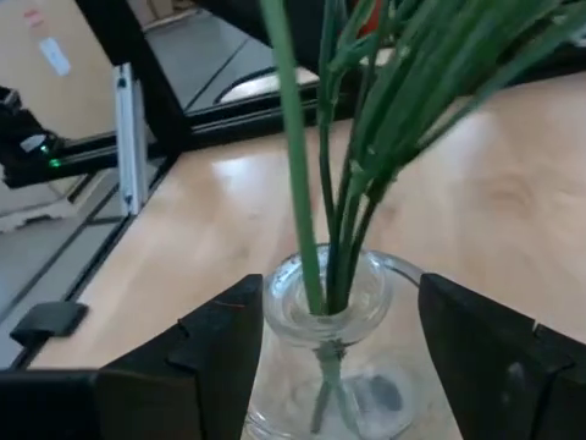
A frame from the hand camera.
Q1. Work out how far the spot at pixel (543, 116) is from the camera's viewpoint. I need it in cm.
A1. 23.4 centimetres

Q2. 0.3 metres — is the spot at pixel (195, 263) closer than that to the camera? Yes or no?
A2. Yes

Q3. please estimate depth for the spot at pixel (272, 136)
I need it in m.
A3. 0.323 metres

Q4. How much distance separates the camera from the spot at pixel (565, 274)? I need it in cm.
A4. 16.0 centimetres

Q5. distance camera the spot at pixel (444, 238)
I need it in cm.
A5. 19.3 centimetres

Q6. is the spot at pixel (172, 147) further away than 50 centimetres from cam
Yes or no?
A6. No

